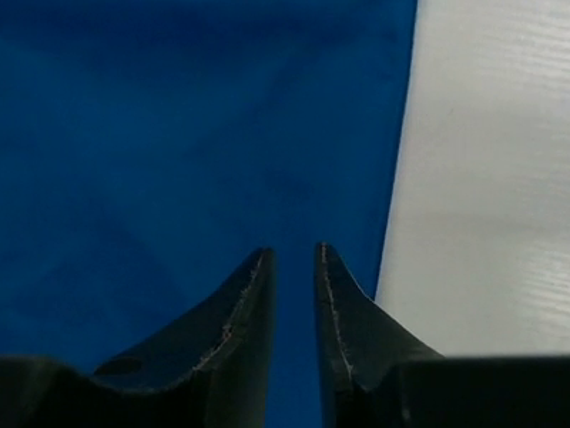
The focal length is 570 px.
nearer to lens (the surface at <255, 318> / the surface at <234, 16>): The surface at <255, 318>
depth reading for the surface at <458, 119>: 21.2cm
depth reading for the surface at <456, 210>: 22.0cm
